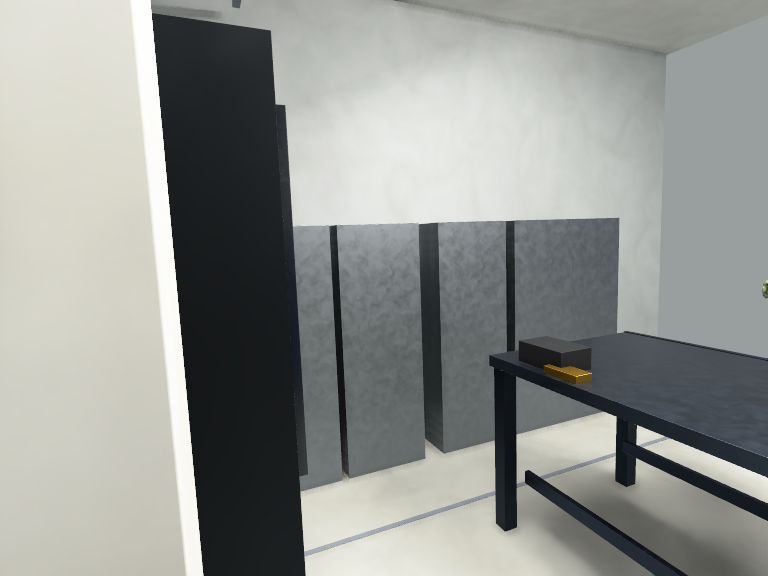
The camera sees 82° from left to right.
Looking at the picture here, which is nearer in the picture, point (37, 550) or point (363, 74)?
point (37, 550)

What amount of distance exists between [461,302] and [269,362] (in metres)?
1.837

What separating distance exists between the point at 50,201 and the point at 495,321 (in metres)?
2.741

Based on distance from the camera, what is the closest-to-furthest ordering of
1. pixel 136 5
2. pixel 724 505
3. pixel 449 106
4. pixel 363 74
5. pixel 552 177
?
pixel 136 5 < pixel 724 505 < pixel 363 74 < pixel 449 106 < pixel 552 177

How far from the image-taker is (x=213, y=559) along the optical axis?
1.057 m

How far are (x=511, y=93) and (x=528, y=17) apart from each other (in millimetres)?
532

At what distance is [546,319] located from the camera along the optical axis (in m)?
3.029

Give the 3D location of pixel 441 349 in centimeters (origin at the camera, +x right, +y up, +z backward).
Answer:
(35.4, -37.8, -271.2)

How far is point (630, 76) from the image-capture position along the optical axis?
3.909m

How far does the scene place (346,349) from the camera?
246.2 cm

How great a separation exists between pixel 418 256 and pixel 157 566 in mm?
2311

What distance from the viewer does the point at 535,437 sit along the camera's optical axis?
2.961 m

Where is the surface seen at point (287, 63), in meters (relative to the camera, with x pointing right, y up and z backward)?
(-0.599, 1.394, -2.738)

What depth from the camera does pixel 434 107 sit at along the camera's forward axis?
124.73 inches

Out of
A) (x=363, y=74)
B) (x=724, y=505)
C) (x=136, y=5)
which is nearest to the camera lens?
(x=136, y=5)

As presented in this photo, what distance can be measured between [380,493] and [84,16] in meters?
2.459

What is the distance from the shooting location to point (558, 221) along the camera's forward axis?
2.995m

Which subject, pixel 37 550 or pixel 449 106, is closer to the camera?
pixel 37 550

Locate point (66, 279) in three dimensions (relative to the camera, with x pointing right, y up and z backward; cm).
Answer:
(-22.2, 0.6, -30.9)

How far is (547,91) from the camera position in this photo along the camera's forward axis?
355.8 centimetres

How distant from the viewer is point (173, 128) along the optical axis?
94.4cm

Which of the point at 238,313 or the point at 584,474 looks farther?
the point at 584,474

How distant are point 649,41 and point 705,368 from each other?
336.9cm
